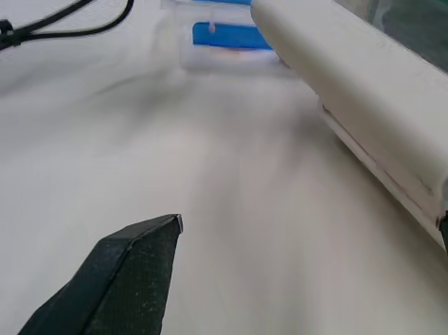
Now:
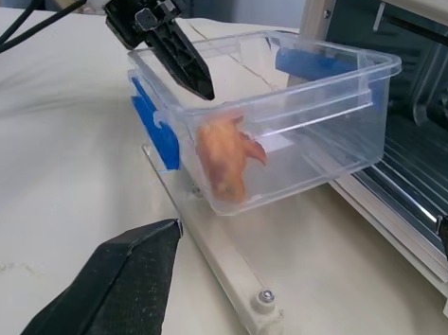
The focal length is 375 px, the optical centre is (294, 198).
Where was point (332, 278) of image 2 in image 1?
[388, 320]
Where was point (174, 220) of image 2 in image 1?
on the gripper
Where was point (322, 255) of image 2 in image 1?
[376, 286]
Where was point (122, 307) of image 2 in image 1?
on the gripper
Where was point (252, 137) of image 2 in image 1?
moved
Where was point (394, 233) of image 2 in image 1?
out of view
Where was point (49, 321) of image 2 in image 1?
on the gripper
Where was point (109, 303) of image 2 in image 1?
on the gripper
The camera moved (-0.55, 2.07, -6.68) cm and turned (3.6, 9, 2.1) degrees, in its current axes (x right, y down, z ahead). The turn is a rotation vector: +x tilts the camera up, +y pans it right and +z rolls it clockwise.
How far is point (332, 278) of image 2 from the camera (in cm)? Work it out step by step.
Match in image 1: (388, 320)
Lens distortion: small
Corrected for the turn = (388, 320) rotated by (-3.6, -9, -2.1) degrees = (333, 340)
Shift in y = 340 - 278 = 62 px
Pixels from centre = 340 - 198 = 142 px
Depth = (focal length * move down - pixels from centre * move ahead) / shift = (375 * 2.07 - 142 * (-6.68)) / 62 = (776.25 - (-948.56)) / 62 = 1724.81 / 62 = 27.8 cm
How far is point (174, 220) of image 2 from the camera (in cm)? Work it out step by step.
Match in image 1: it moves with the camera, so can't triangulate
Depth ~ 9.6 cm
